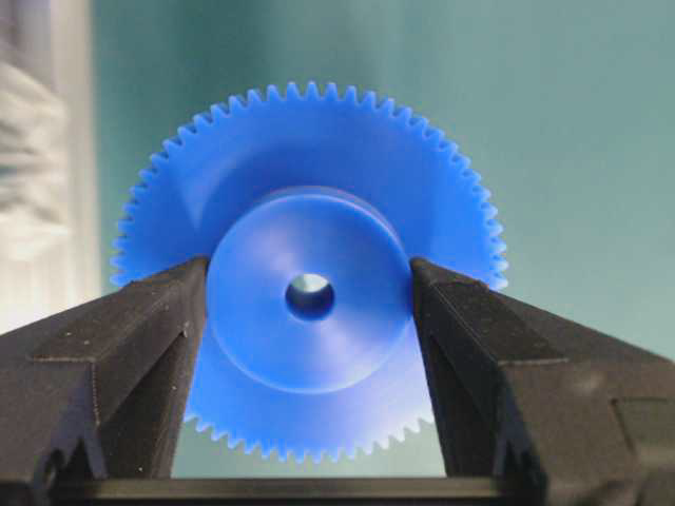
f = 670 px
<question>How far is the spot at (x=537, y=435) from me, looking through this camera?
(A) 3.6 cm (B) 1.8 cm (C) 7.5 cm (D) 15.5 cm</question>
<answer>(C) 7.5 cm</answer>
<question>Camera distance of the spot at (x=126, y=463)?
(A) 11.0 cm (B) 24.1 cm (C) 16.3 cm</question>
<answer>(A) 11.0 cm</answer>
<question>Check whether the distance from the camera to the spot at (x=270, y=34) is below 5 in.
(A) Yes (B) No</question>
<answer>(B) No</answer>
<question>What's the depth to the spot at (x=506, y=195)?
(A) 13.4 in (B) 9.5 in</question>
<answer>(B) 9.5 in</answer>
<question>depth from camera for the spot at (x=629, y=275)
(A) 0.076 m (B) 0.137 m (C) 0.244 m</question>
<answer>(C) 0.244 m</answer>
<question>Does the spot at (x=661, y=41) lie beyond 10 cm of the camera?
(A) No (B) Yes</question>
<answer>(B) Yes</answer>
